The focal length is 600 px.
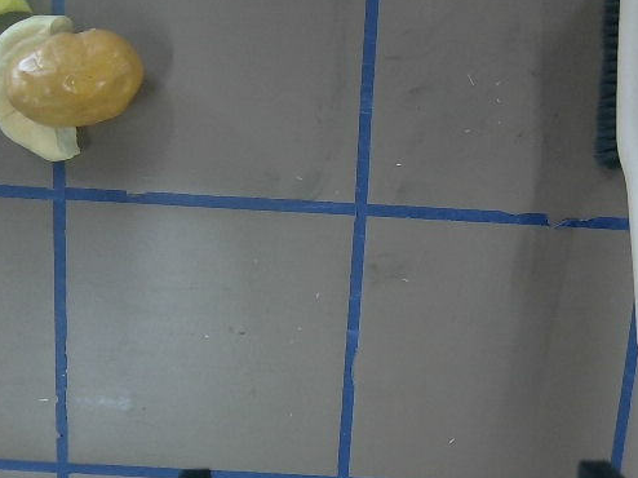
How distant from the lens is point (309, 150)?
482mm

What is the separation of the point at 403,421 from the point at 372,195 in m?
0.20

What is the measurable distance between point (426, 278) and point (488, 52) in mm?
185

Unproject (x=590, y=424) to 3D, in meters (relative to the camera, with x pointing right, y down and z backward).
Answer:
(0.234, 0.160, -0.500)

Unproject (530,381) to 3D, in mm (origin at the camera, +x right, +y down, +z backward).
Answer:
(179, 121, -498)

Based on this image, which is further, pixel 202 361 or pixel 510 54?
pixel 202 361

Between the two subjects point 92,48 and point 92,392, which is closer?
point 92,48

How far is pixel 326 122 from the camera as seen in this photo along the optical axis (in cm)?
47.9

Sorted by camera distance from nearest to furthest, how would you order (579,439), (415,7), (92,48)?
(92,48), (415,7), (579,439)

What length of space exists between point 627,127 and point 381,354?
255 mm

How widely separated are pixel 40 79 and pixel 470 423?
16.76 inches

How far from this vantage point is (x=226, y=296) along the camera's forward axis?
499mm

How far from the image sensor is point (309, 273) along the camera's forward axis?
1.621 ft

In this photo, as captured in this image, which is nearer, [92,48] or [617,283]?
[92,48]

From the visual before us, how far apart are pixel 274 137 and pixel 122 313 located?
7.59 inches

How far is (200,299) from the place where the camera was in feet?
1.64

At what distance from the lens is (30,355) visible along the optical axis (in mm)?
511

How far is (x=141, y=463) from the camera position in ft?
1.70

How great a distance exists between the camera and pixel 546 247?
0.48 m

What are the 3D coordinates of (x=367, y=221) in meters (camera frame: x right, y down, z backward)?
(0.039, -0.014, -0.487)

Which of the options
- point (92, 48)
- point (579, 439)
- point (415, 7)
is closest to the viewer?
point (92, 48)

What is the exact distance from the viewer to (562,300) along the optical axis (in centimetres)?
48.9

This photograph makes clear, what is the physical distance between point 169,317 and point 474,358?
0.846 feet
